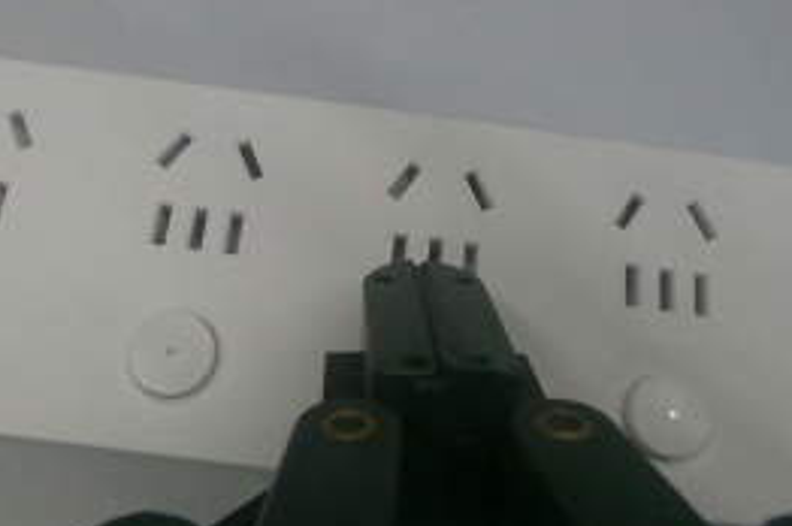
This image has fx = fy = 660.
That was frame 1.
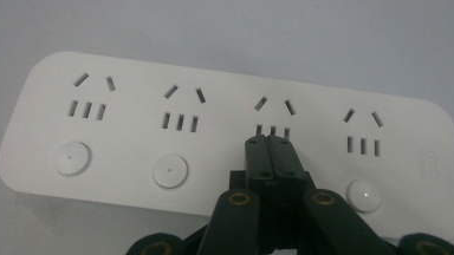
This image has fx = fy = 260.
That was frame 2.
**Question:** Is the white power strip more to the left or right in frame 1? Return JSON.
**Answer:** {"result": "left"}

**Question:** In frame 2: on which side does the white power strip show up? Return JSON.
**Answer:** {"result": "left"}

